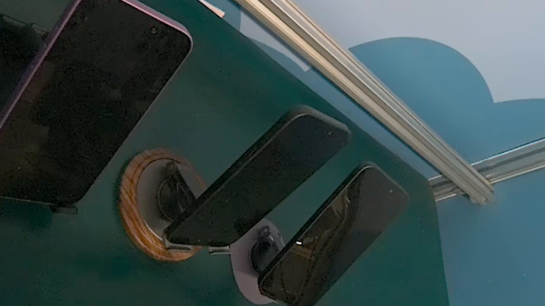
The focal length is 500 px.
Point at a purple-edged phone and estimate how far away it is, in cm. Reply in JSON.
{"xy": [112, 53], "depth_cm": 27.9}
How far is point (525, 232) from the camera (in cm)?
87.6
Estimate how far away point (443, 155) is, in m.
0.824
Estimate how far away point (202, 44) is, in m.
0.534
